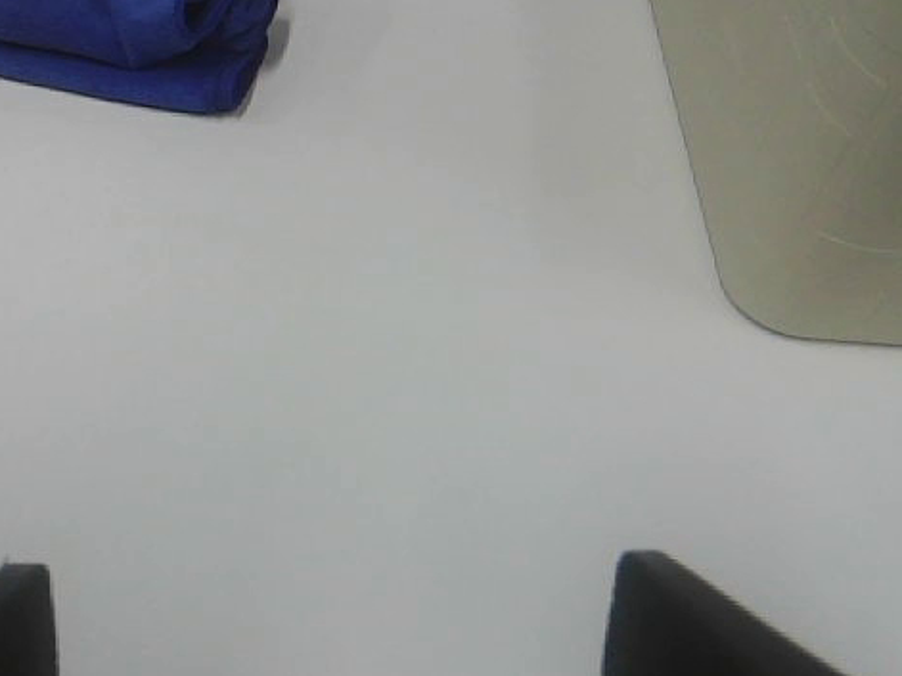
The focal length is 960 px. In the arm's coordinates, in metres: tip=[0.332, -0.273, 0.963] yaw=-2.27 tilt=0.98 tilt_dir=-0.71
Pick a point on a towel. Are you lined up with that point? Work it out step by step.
Towel: pixel (98, 23)
Spot straight below the gripper: below the image
Gap right in the image ≈ -0.102 m
Gap up in the image ≈ 0.376 m
Image right, in the arm's axes = (cos(yaw), sin(yaw)) = (cos(-2.27), sin(-2.27)) = (-0.644, -0.765)
Image up, in the arm's axes = (-sin(yaw), cos(yaw)) = (0.765, -0.644)
Move = gap right * image right + gap up * image up = -0.102 * (-0.644, -0.765) + 0.376 * (0.765, -0.644) = (0.353, -0.164) m
New position = tip + move = (0.332, -0.273) + (0.353, -0.164) = (0.685, -0.437) m
Length of the move = sqrt(0.353^2 + (-0.164)^2) = 0.389 m
Lined up (within 0.02 m)? 0.389 >= 0.02, so no
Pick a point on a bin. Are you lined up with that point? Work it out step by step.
Bin: pixel (805, 135)
Spot straight below the gripper: below the image
Gap right in the image ≈ 0.176 m
Gap up in the image ≈ 0.223 m
Image right, in the arm's axes = (cos(yaw), sin(yaw)) = (cos(-2.27), sin(-2.27)) = (-0.644, -0.765)
Image up, in the arm's axes = (-sin(yaw), cos(yaw)) = (0.765, -0.644)
Move = gap right * image right + gap up * image up = 0.176 * (-0.644, -0.765) + 0.223 * (0.765, -0.644) = (0.057, -0.278) m
New position = tip + move = (0.332, -0.273) + (0.057, -0.278) = (0.389, -0.551) m
Length of the move = sqrt(0.057^2 + (-0.278)^2) = 0.284 m
Lined up (within 0.02 m)? 0.284 >= 0.02, so no
